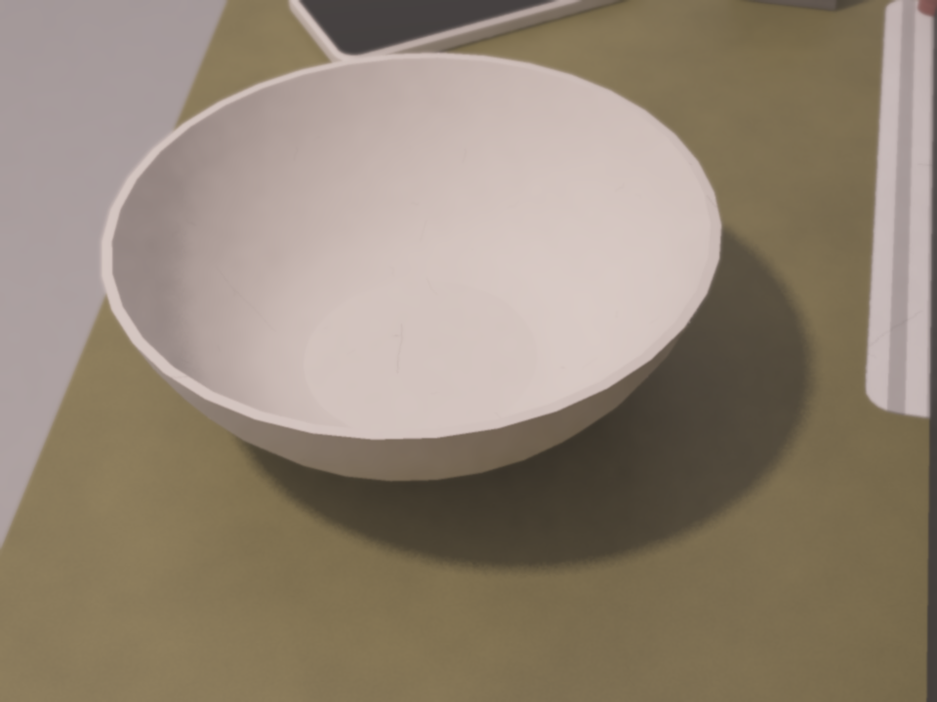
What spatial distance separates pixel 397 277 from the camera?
1.605ft

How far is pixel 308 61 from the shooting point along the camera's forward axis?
59.7cm

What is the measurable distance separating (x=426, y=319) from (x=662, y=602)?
12.9 centimetres

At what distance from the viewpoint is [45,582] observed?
15.94 inches

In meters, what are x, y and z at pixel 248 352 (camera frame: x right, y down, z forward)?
(-0.068, 0.000, 0.456)

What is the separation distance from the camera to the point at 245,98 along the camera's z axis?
1.553 ft

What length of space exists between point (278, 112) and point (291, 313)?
6.6cm

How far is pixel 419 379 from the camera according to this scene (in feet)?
1.49

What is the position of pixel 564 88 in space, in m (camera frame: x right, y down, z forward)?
(0.031, -0.085, 0.477)

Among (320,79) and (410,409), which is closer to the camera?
(410,409)

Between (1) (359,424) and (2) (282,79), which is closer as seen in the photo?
(1) (359,424)

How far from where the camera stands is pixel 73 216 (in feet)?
5.93

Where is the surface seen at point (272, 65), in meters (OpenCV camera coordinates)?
(-0.079, -0.115, 0.595)

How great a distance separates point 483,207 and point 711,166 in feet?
0.31

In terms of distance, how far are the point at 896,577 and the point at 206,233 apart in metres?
0.23

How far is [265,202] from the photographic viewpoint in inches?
18.99

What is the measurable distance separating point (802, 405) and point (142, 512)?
0.20 metres

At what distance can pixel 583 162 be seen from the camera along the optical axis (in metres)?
0.48

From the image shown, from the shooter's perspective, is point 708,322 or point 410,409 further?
point 708,322

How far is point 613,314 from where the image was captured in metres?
0.46

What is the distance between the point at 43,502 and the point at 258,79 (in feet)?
0.74
